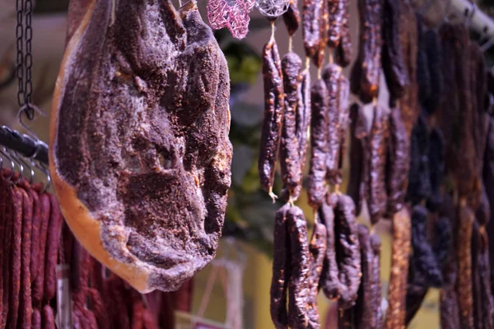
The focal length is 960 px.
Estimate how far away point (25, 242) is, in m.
1.223
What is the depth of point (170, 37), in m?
1.056
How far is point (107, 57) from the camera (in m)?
1.005
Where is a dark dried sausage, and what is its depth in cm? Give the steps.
Location: (270, 116)
Endpoints: (270, 195), (273, 39)
Size in pixels = sqrt((273 - 270)^2 + (195 - 39)^2) = 156 px
Actual size: about 21.0 cm
Depth = focal length * actual size / size in pixels = 960 * 21.0 / 156 = 129.2 cm
